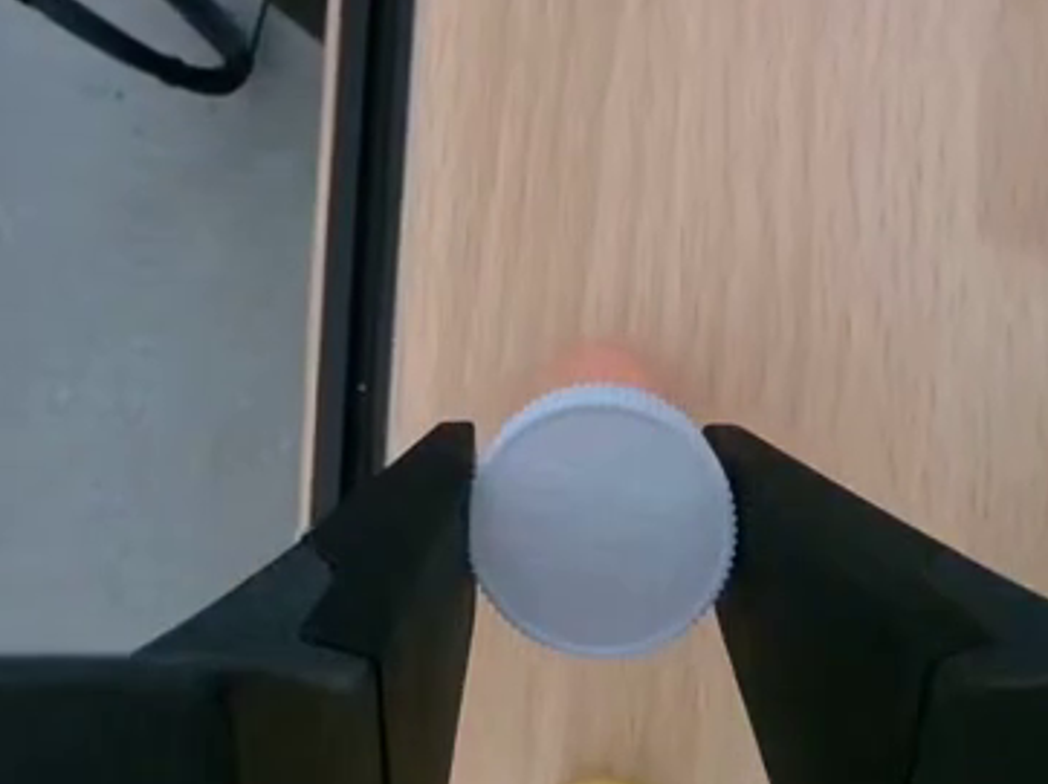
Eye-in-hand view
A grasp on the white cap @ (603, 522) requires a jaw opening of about 2.6 cm.
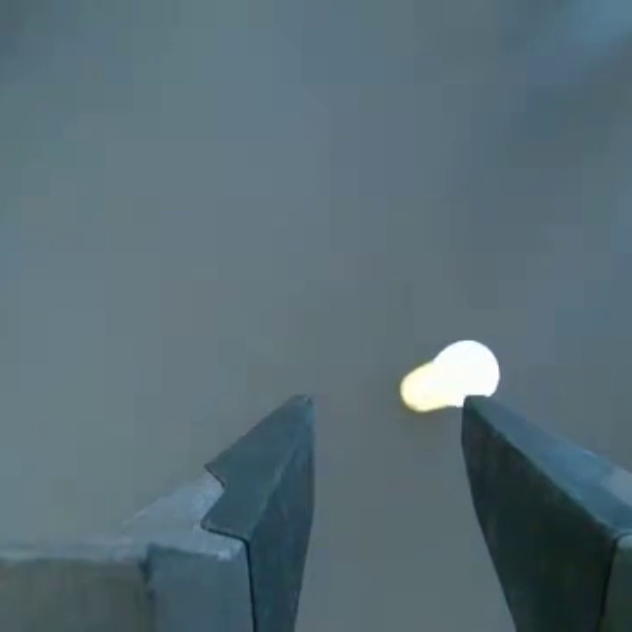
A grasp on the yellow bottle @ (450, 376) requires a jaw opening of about 2.6 cm.
